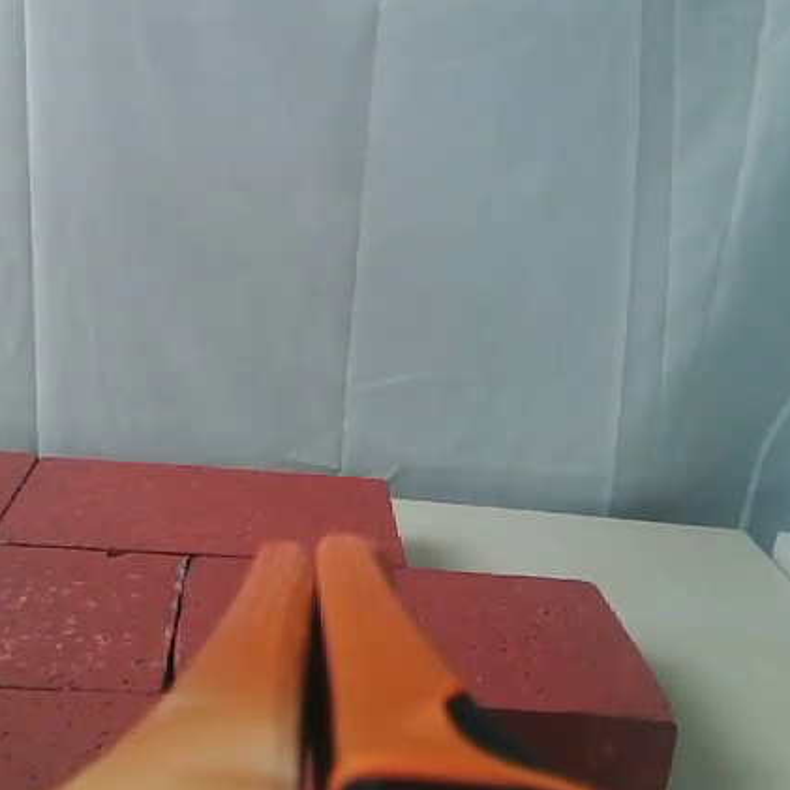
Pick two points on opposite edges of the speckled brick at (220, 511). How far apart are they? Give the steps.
Actual span ≈ 23.3 cm
Opposite edges: (16, 499), (394, 522)
Span in pixels = √((394 − 16)² + (522 − 499)²) = 379 px
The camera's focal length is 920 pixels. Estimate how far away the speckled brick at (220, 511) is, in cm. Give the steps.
Distance from the camera = focal length × actual span / span in pixels = 920 × 23.3 / 379 = 56.6 cm
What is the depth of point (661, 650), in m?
0.568
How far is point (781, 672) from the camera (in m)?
0.559
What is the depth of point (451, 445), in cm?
74.6
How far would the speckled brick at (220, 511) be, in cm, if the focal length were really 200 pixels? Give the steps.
Distance from the camera = focal length × actual span / span in pixels = 200 × 23.3 / 379 = 12.3 cm
